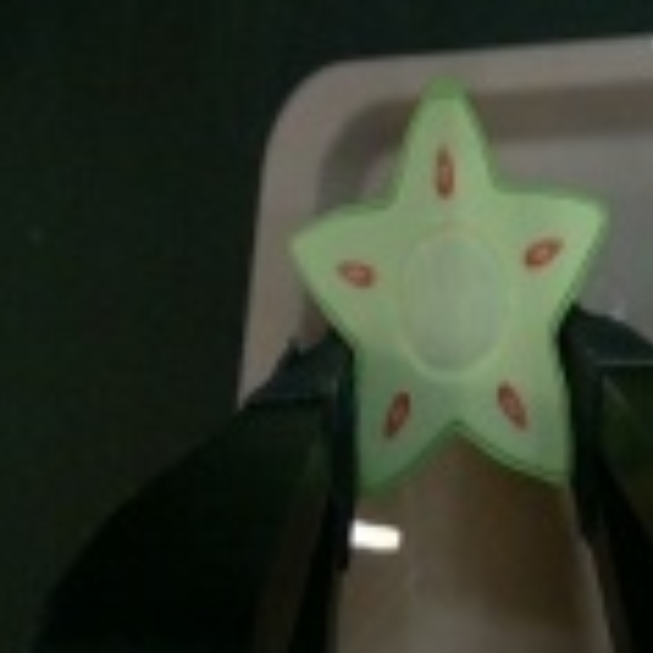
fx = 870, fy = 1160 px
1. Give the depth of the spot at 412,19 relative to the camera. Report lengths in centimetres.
About 18.2 centimetres.
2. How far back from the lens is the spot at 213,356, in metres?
Roughly 0.195 metres.
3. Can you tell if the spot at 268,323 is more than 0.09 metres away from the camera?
yes
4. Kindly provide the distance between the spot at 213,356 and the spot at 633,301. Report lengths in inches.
roughly 3.5 inches
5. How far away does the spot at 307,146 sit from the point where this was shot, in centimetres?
The spot at 307,146 sits about 17.7 centimetres away.
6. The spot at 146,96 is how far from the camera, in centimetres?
Around 20.4 centimetres.
